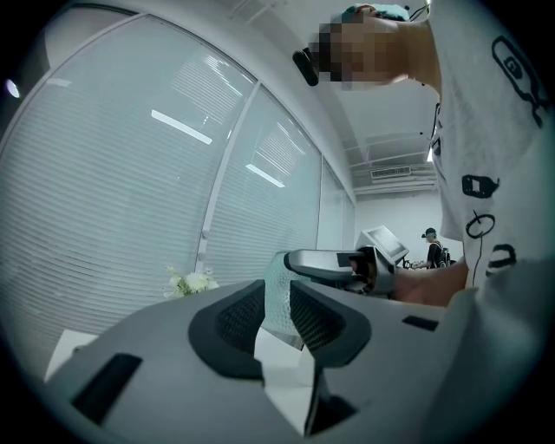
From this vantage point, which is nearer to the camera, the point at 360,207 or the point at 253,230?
the point at 253,230

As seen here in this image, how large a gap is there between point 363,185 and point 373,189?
1.022ft

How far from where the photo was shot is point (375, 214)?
2933 mm

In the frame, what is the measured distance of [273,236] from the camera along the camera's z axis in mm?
868

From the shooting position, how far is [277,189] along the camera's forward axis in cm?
91.0

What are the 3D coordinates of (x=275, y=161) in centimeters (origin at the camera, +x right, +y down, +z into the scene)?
(-1.6, -43.7, 90.3)

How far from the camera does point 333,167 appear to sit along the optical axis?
1.815 meters

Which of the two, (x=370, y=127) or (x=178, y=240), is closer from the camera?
(x=178, y=240)

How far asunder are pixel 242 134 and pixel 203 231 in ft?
1.975

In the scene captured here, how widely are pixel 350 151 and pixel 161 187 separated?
3322 mm

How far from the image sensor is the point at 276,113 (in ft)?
3.041

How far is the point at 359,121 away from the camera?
1.820m

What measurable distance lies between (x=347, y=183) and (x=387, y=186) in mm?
1181

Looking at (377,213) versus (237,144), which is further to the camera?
(377,213)

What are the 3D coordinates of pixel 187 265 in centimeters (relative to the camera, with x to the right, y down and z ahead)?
(-38.0, 18.8, 47.6)

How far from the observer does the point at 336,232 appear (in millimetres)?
1820

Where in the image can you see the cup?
(275, 295)

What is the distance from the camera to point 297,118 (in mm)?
1113
